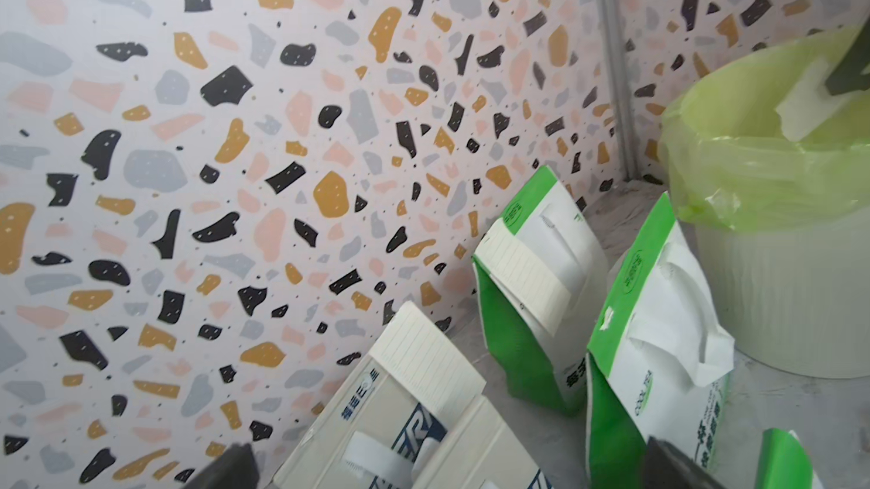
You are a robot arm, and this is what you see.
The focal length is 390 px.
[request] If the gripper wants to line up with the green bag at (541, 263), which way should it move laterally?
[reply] right
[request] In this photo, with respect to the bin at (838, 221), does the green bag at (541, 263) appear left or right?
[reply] left
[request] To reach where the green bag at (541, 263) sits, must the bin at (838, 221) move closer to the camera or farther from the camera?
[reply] farther
